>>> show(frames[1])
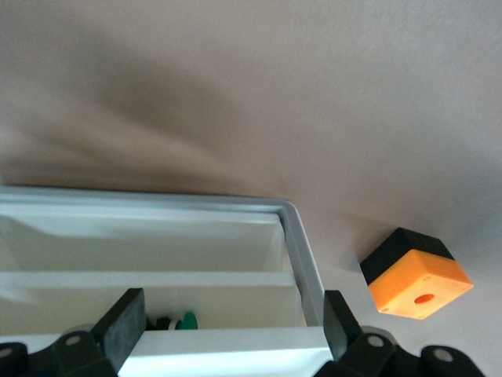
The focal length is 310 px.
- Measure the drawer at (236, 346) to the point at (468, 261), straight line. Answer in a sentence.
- The drawer at (236, 346) and the point at (468, 261) sit about 37.8 cm from each other.
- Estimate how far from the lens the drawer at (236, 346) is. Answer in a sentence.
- In this image, the depth of the drawer at (236, 346) is roughly 17.4 cm.
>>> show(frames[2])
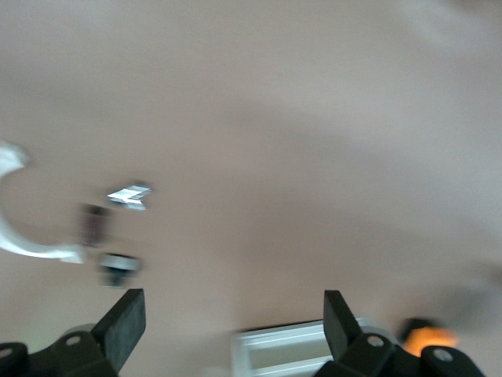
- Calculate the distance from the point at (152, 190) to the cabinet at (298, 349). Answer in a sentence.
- Measured point to point, the point at (152, 190) and the cabinet at (298, 349) are 47.0 cm apart.
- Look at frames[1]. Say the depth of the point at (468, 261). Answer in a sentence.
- From where the picture was taken, the point at (468, 261) is about 40.5 cm away.
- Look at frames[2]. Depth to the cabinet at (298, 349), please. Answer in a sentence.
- The cabinet at (298, 349) appears at a camera distance of 66.3 cm.
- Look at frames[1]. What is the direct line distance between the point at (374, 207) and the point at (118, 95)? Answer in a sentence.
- The straight-line distance between the point at (374, 207) and the point at (118, 95) is 26.2 cm.
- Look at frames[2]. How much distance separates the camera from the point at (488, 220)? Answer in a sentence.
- The z-distance from the camera to the point at (488, 220) is 63.5 cm.
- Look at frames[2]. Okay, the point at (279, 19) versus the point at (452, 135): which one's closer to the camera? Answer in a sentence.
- Comparing the point at (279, 19) with the point at (452, 135), the nearer to the camera is the point at (279, 19).
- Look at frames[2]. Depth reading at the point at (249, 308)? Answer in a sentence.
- The point at (249, 308) lies at roughly 62.0 cm from the camera.
